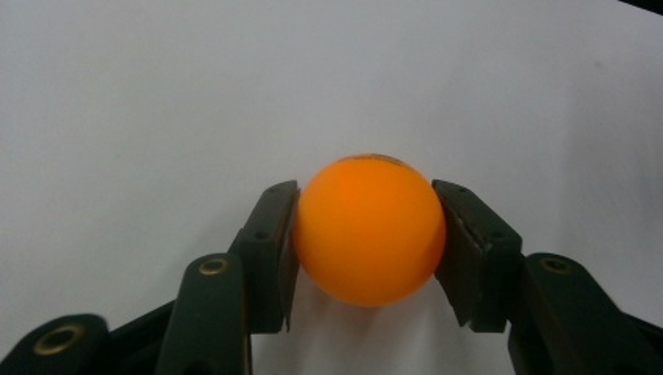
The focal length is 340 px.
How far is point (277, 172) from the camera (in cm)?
13.3
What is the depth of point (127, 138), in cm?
13.4
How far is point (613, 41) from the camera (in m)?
0.207
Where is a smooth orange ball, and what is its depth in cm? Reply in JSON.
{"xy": [369, 232], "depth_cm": 6.8}
